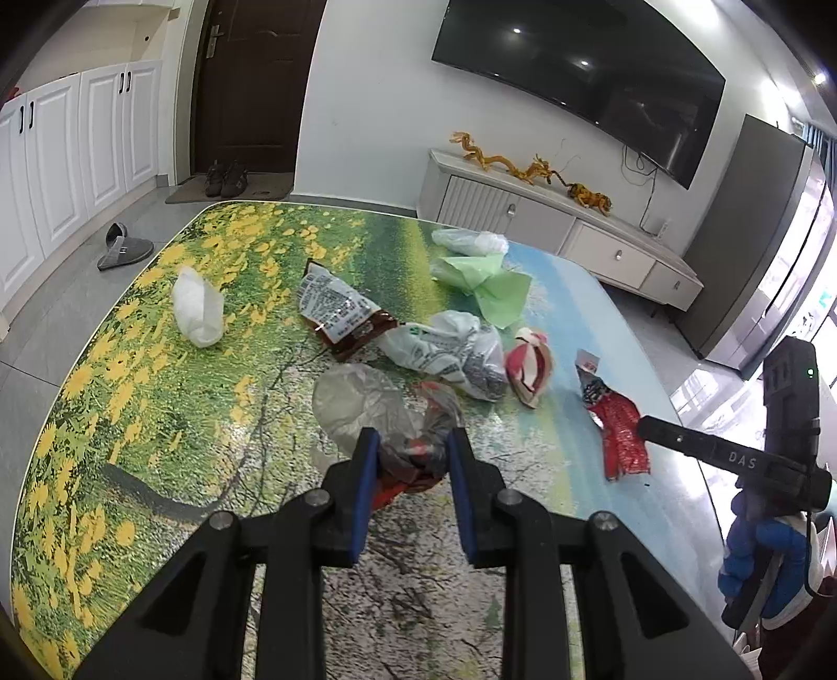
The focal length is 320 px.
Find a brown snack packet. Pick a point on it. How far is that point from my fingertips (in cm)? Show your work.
Where the fingertips would meet: pixel (413, 436), depth ≈ 13.1 cm
Brown snack packet: pixel (347, 319), depth ≈ 20.2 cm
Ahead = object depth − fingertip depth = 20.2 − 13.1 = 7.1 cm
Right of the fingertips ≈ -4.3 cm
Down from the fingertips ≈ -5.6 cm
Straight-line distance = √(ahead² + right² + down²) = √(7.1² + (-4.3)² + (-5.6)²) = 10.0 cm
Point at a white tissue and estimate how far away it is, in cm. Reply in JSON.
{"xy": [199, 305], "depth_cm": 18.1}
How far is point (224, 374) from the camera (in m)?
0.186
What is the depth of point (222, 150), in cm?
154.8
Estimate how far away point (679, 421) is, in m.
0.260
